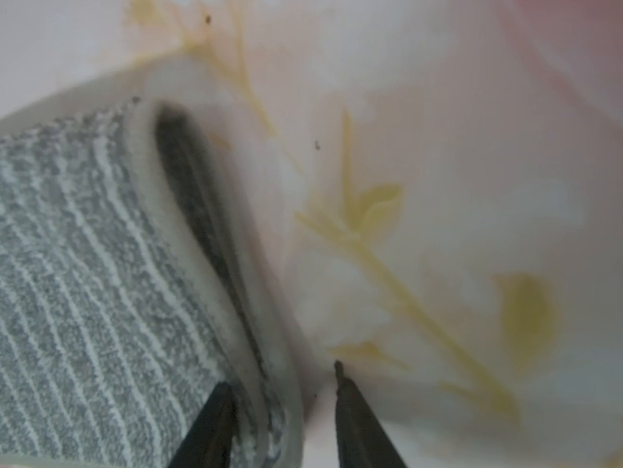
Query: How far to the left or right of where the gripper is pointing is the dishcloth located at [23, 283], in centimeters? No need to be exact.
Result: 9 to the left
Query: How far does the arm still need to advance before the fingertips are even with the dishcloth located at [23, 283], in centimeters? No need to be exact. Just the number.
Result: 3
